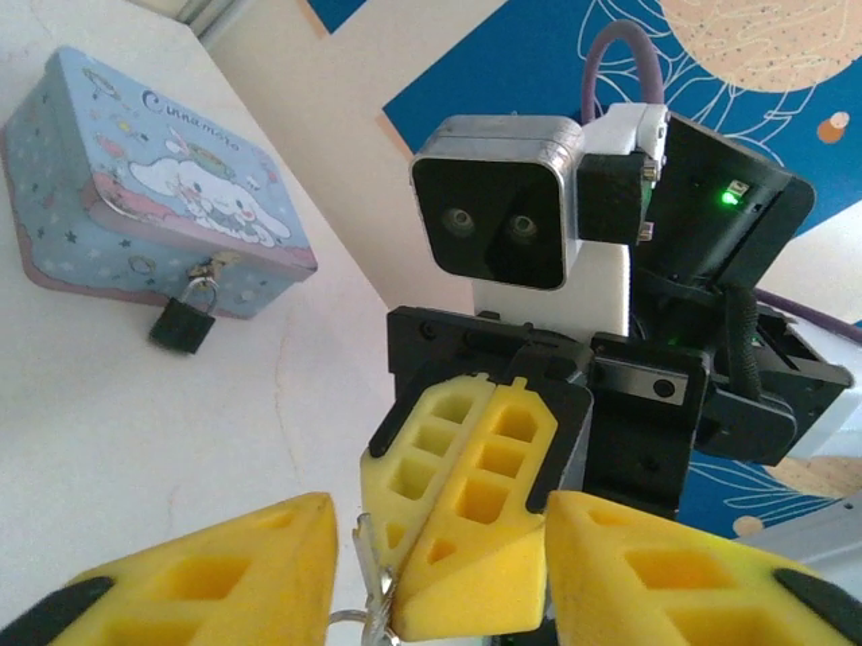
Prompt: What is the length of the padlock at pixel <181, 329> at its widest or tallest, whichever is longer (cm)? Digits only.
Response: 5.3

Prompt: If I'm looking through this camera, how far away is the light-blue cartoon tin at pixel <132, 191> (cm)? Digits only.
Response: 28.7

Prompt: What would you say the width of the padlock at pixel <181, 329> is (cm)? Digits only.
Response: 3.1

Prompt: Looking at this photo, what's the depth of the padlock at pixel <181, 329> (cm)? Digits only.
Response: 34.0

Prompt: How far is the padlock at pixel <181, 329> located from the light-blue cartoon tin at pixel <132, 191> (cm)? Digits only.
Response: 9.3

